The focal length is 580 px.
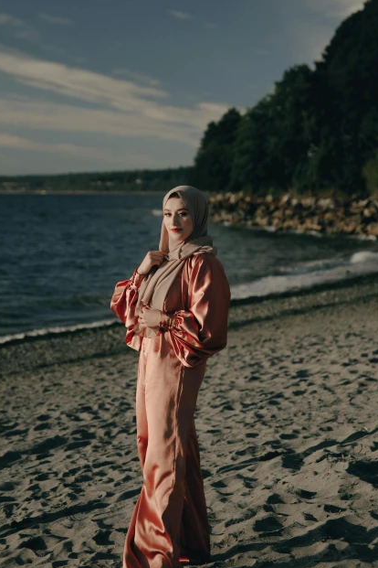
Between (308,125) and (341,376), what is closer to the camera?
(341,376)

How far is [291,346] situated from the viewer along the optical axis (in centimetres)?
1176

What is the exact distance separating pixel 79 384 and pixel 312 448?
544cm

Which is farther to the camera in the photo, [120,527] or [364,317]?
[364,317]

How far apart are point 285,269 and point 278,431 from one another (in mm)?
21108

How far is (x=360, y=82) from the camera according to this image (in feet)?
175

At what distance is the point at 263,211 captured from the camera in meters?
63.3

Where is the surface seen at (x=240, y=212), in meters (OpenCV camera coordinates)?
(6.03, -8.34, 67.34)

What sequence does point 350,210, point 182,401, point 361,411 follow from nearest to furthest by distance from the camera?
point 182,401, point 361,411, point 350,210

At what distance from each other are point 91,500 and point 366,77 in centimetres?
5444

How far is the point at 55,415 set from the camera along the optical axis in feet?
27.6

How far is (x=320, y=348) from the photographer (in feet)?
36.5

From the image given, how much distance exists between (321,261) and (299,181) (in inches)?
1301

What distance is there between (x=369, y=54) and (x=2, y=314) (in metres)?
45.9

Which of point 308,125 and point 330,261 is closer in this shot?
point 330,261

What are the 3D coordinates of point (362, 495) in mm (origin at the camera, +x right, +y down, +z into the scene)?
(1330, 1611, 4541)

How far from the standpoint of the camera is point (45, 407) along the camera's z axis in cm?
898

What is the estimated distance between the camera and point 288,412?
7308mm

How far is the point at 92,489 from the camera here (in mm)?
5625

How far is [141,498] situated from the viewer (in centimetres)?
350

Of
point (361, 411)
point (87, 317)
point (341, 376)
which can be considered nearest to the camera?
point (361, 411)

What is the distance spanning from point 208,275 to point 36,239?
50.5 metres

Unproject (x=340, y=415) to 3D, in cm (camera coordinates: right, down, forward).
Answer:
(176, 153, 685)
